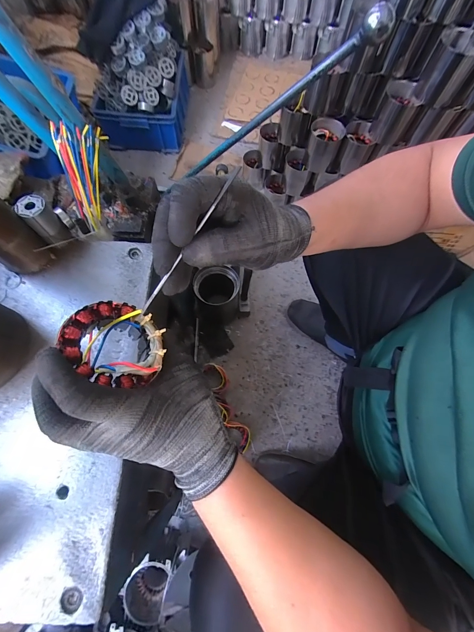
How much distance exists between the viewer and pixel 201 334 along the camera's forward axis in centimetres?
83.3

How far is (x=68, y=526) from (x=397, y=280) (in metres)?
0.553

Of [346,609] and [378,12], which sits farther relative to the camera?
[378,12]

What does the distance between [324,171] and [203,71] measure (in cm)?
90.2

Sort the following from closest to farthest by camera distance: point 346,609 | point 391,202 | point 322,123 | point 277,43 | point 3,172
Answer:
point 346,609 < point 391,202 < point 3,172 < point 322,123 < point 277,43

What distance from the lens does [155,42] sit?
89.7cm

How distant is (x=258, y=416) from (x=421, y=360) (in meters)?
0.537

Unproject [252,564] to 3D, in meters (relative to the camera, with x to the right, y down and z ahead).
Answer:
(0.013, 0.207, 0.233)

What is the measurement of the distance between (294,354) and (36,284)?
25.53 inches

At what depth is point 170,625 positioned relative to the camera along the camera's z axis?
0.503m

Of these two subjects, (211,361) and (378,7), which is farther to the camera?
(211,361)

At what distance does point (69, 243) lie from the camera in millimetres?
449

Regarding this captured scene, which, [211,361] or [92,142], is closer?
[92,142]

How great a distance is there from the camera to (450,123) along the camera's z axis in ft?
2.233

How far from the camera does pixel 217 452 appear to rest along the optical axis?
0.247m

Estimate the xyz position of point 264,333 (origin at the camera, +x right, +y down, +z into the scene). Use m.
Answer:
(0.086, 0.055, 0.863)

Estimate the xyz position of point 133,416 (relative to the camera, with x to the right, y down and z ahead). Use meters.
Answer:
(-0.077, 0.075, 0.210)

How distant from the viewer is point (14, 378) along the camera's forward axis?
14.72 inches

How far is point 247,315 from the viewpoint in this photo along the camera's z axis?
86.9 cm

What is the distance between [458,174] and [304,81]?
0.206 metres

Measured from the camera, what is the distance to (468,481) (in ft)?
0.708

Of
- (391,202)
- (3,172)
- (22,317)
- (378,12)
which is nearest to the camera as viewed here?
(378,12)

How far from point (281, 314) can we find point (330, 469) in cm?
52.6
